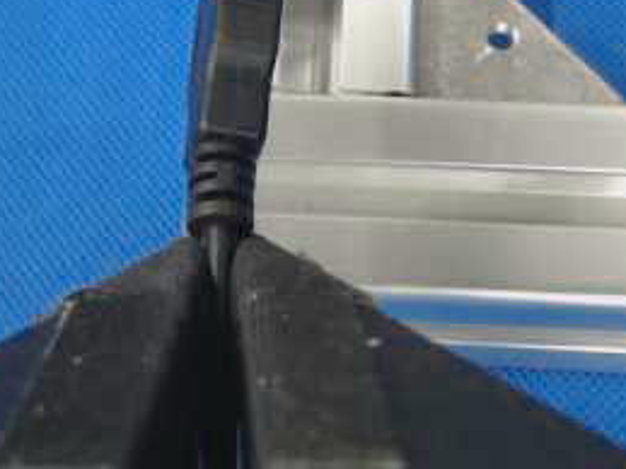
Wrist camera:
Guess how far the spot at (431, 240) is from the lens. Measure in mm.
209 mm

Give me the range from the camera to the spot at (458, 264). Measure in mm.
208 mm

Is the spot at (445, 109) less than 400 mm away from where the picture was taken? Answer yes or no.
Yes

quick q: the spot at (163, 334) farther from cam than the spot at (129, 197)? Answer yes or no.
No

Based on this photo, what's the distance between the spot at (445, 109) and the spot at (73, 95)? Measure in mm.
66 mm

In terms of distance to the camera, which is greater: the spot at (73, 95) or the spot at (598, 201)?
The spot at (73, 95)

